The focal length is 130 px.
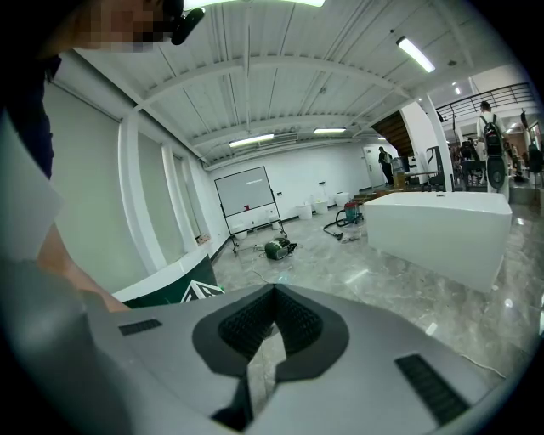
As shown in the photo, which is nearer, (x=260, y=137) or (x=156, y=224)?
(x=156, y=224)

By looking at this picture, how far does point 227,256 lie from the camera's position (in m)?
2.793

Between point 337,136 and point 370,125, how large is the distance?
1.399 meters

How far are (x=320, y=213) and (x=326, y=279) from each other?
3558 mm

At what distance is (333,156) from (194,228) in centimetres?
561.6

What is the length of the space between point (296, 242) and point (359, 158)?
212.26 inches

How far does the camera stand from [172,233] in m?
1.871

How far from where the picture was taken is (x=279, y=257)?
1.979 m

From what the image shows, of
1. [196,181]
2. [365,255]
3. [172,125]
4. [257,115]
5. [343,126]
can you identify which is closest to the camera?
[365,255]

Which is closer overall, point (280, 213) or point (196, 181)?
point (196, 181)

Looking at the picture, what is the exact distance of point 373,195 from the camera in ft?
13.450

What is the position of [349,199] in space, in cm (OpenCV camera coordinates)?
(302.7, -80.4, 466.7)

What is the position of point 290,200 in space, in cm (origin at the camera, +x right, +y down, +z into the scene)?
(61.3, -72.2, 475.2)

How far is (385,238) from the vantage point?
1206 mm

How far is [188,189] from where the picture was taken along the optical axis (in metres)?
2.824

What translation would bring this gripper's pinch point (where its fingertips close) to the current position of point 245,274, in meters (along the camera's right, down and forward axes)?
(-0.420, 0.774, 1.692)

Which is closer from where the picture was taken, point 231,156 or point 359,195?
point 231,156

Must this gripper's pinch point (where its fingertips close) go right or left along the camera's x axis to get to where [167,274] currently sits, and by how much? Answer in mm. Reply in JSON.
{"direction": "left", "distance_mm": 1037}

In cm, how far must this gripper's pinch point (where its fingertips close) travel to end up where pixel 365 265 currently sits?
157.0

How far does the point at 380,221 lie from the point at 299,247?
133.8cm

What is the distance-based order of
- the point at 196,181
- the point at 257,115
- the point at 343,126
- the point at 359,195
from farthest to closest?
the point at 359,195 → the point at 343,126 → the point at 196,181 → the point at 257,115

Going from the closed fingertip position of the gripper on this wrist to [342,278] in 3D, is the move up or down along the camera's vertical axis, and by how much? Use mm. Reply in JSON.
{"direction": "down", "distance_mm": 552}

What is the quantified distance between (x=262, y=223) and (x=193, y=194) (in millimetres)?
2411

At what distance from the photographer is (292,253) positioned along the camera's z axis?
2068mm

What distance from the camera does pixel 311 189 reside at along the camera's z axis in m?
4.838

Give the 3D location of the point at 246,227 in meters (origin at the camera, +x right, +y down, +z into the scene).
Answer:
(-0.973, 0.279, 4.417)

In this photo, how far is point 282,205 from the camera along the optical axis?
15.505ft
